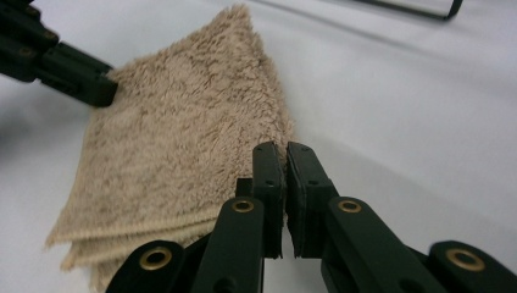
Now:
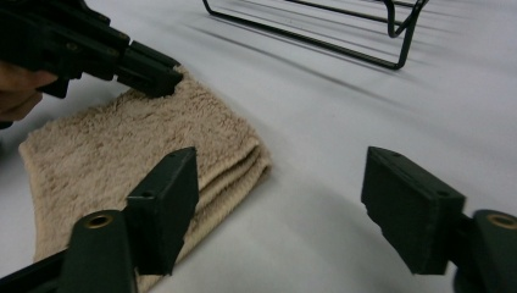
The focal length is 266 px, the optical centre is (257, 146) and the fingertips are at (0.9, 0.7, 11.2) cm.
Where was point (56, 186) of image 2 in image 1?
[98, 141]
